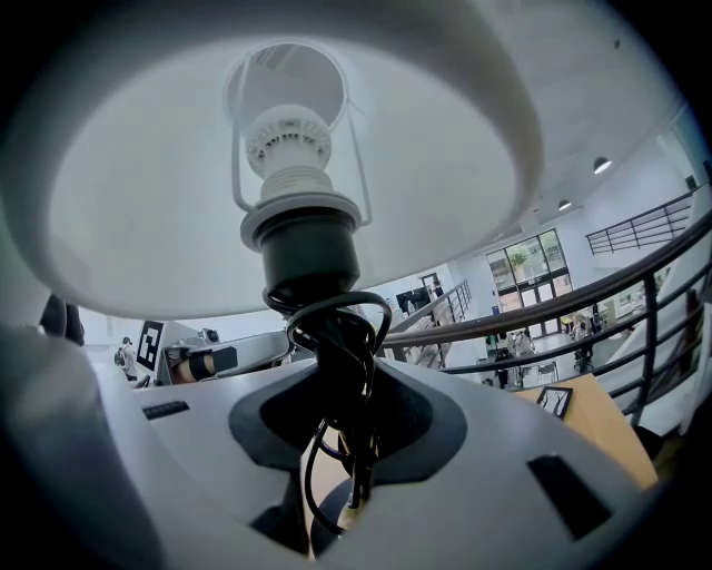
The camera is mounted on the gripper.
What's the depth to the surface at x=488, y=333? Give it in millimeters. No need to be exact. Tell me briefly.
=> Somewhere near 628 mm.
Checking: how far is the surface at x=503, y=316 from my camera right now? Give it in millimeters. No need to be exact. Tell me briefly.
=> Looks like 595 mm.
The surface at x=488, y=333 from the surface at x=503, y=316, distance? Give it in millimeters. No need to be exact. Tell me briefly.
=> Around 99 mm, point to point.
